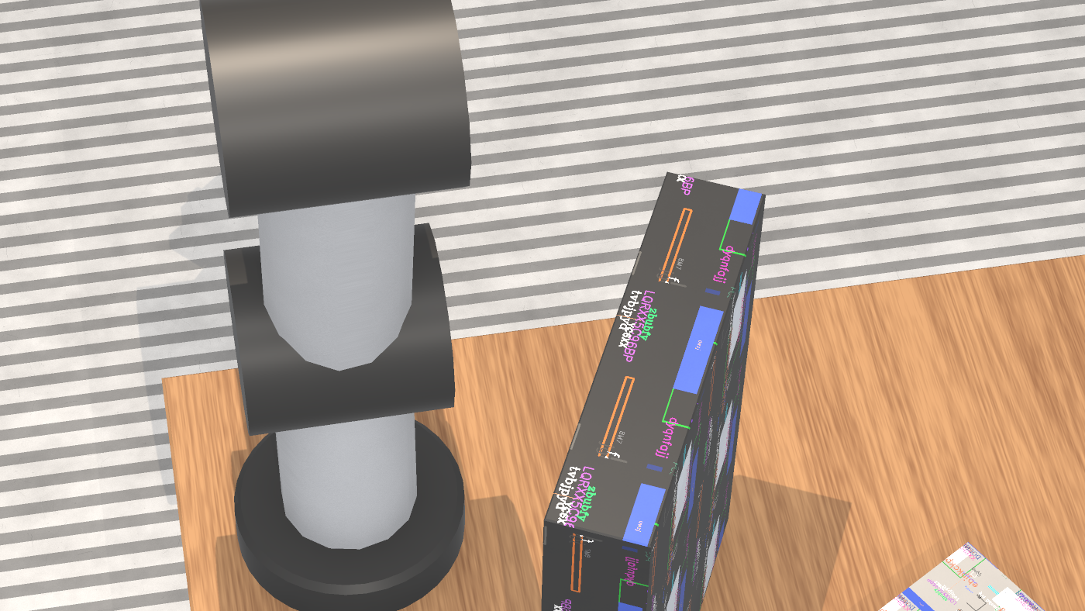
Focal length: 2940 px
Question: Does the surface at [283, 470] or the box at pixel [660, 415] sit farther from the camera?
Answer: The surface at [283, 470]

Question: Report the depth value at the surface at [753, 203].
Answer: 149 cm

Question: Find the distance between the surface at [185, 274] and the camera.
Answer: 276 cm

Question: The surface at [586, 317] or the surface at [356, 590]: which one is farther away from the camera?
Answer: The surface at [586, 317]

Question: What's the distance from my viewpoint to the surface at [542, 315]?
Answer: 274 cm

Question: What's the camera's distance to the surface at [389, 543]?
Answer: 167 cm

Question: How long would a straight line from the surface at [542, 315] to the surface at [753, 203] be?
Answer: 126 cm

